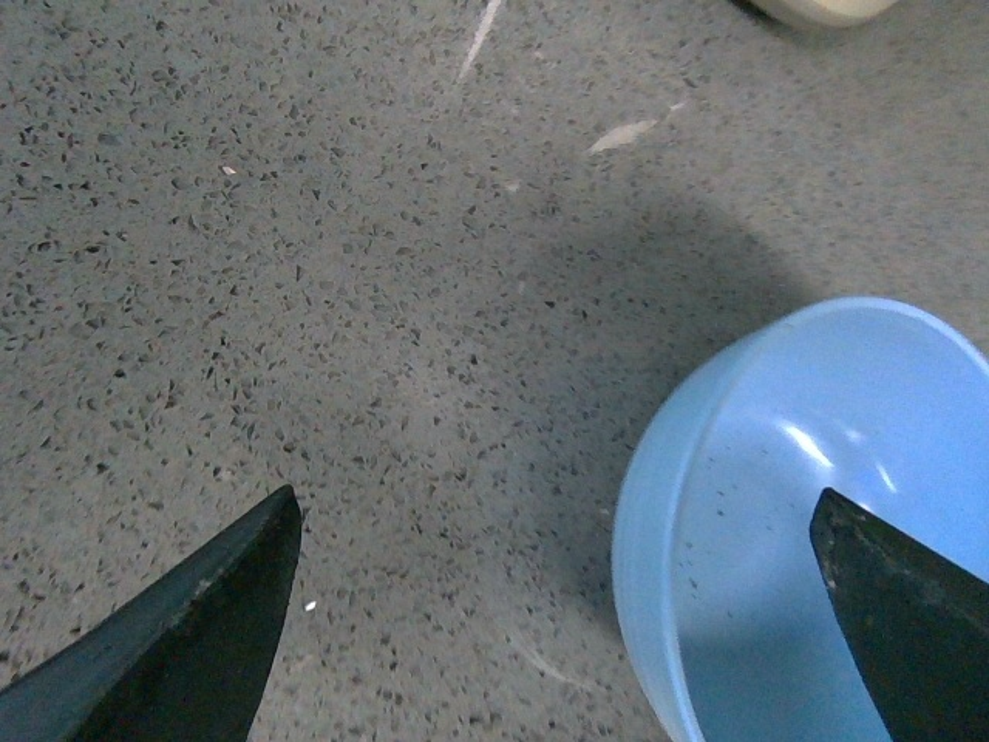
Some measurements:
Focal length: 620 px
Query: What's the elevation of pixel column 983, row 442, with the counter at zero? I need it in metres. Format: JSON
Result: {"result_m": 0.047}
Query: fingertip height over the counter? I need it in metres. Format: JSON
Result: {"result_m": 0.065}
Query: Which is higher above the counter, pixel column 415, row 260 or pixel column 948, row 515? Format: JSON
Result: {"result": "pixel column 948, row 515"}
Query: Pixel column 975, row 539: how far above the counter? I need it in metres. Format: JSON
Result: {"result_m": 0.038}
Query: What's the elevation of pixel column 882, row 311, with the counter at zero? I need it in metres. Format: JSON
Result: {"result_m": 0.059}
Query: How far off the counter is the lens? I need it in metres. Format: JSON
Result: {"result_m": 0.158}
